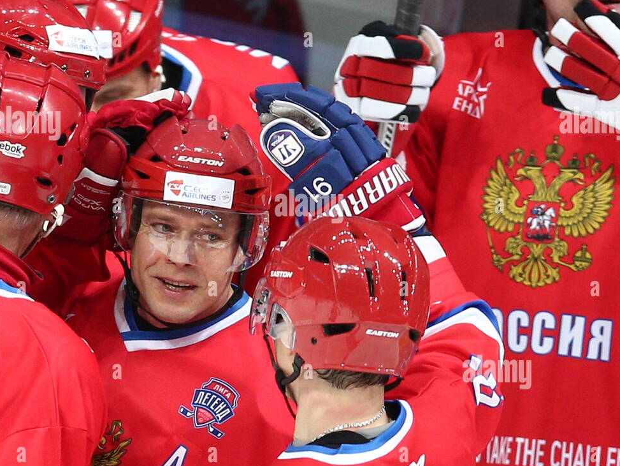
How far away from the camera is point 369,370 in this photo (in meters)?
4.15

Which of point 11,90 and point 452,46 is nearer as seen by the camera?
point 11,90

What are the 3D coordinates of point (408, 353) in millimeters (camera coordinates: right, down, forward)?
(185, 226, 4293)

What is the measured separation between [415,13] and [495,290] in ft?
2.88

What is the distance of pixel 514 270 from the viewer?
6293mm

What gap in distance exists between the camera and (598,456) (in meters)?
6.24

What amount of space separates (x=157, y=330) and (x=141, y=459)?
38 centimetres

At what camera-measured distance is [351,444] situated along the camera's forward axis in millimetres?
4046

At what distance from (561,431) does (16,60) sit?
7.66 feet

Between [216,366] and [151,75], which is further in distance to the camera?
[151,75]

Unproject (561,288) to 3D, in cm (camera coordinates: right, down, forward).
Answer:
(69, 15, 622)

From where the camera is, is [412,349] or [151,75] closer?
[412,349]

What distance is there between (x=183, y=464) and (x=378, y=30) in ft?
4.86

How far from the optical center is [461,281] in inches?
251

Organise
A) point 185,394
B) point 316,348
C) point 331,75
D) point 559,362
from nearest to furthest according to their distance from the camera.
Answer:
point 316,348, point 185,394, point 559,362, point 331,75

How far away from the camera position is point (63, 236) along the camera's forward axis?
5.31 meters

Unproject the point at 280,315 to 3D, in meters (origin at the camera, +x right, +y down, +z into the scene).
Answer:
(-0.06, 0.16, 4.38)

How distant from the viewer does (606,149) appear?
20.3 ft

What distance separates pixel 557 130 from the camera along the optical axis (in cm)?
629

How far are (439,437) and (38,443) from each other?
820mm

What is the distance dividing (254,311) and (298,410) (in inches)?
12.7

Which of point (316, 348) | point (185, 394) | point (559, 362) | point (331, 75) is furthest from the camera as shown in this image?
point (331, 75)

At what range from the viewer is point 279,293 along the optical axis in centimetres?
433
